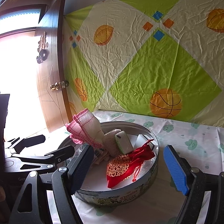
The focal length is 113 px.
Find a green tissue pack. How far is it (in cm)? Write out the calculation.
Position in the image: (124, 141)
Edges: (118, 132), (128, 153)
Apparent span = √((128 − 118)² + (153 − 132)²) = 23 px
True span ≈ 5.0 cm
Depth = focal length × true span ÷ apparent span = 113 × 5.0 ÷ 23 = 24.6 cm
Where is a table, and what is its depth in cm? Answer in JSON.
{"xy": [218, 147], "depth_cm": 27.6}
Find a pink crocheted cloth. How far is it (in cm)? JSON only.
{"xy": [85, 126], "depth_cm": 26.8}
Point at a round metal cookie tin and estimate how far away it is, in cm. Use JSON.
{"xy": [119, 197], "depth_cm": 15.9}
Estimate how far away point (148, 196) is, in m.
0.187
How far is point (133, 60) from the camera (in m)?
0.459
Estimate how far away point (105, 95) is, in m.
0.627
